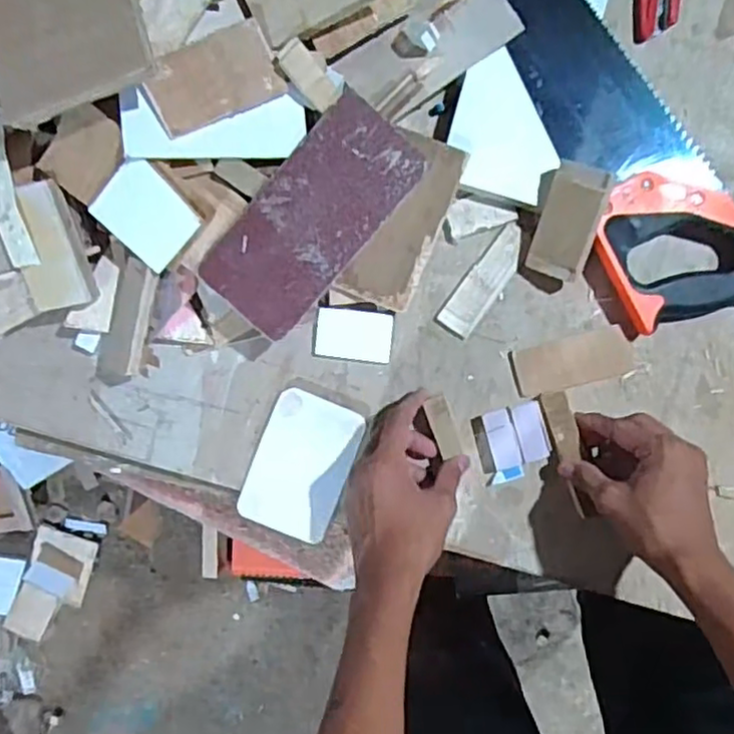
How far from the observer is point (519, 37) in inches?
22.37

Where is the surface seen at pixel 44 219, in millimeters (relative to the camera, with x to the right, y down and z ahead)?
(-263, -121, 566)

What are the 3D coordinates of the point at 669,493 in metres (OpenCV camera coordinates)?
(0.214, 0.090, 0.490)

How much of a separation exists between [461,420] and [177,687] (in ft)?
3.418

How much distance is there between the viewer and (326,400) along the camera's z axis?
60.9 cm

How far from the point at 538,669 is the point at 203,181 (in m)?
1.115

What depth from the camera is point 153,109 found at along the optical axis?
1.775 feet

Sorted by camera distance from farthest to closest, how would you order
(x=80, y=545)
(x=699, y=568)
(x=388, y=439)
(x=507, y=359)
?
1. (x=80, y=545)
2. (x=507, y=359)
3. (x=388, y=439)
4. (x=699, y=568)

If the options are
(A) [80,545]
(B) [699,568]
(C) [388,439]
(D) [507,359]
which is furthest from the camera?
(A) [80,545]

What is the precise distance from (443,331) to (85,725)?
1.232m

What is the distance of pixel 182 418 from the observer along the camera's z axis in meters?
0.625

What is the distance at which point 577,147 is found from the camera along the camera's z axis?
578 millimetres

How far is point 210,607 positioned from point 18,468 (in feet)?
1.456

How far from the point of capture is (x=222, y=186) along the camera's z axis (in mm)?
573

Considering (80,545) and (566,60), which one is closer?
(566,60)

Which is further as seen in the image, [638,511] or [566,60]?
[566,60]

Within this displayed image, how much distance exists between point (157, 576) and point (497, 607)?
672 millimetres

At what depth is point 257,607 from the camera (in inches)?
52.69

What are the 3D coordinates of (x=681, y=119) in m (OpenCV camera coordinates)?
(0.269, -0.212, 0.593)

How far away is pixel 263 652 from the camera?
1.332 metres

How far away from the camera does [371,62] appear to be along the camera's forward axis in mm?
603

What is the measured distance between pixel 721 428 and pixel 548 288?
0.188m

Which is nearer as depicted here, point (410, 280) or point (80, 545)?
point (410, 280)
